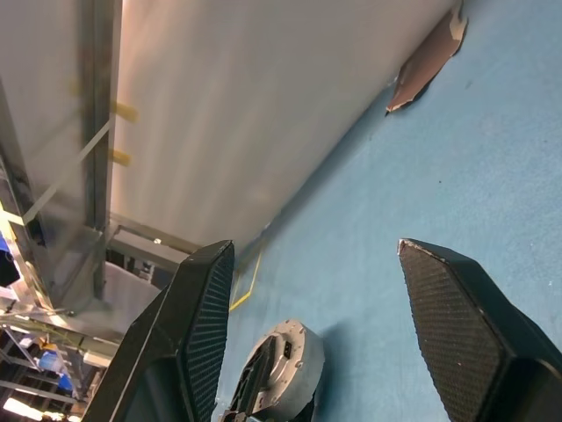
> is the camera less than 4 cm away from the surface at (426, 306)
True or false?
false
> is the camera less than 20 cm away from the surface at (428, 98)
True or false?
false
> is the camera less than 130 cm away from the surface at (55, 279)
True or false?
true
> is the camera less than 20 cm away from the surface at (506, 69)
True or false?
false
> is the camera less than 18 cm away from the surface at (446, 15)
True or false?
false
